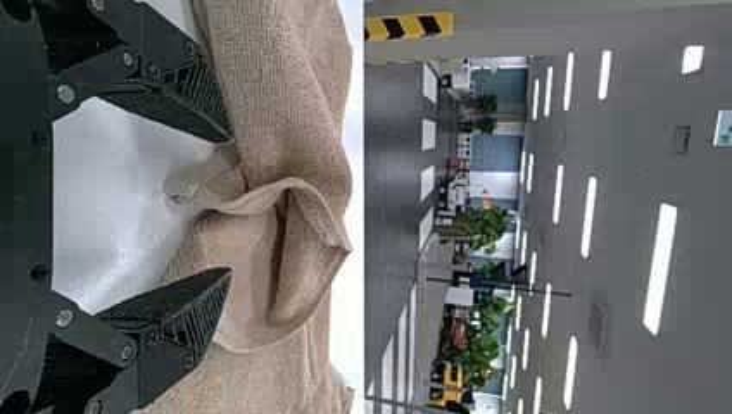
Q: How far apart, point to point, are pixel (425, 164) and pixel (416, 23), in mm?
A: 5322mm
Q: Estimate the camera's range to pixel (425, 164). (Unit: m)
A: 7.154m
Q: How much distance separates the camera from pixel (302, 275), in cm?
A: 28.8cm
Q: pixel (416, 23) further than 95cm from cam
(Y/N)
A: Y
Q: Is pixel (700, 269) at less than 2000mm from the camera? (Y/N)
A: N
